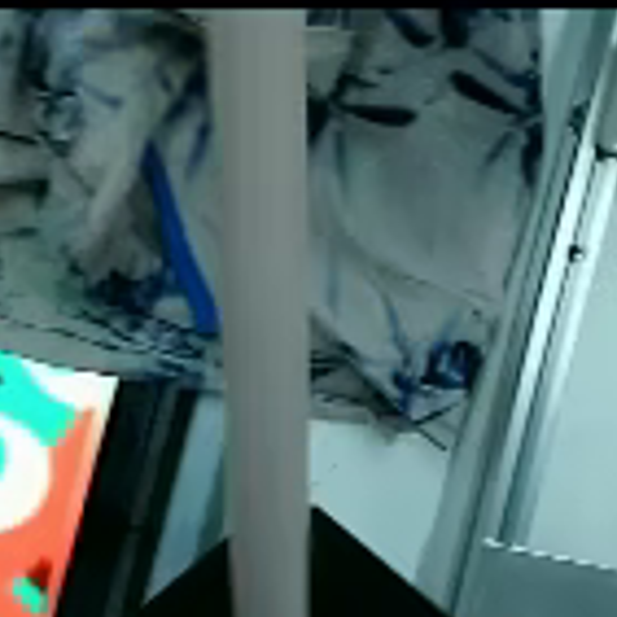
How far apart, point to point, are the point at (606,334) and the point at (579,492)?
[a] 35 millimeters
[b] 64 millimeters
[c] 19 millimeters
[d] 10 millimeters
[b]
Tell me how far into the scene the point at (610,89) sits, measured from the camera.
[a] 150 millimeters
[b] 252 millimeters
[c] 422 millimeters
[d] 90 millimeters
[c]
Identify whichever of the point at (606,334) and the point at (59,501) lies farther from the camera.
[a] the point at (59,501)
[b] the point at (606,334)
[b]
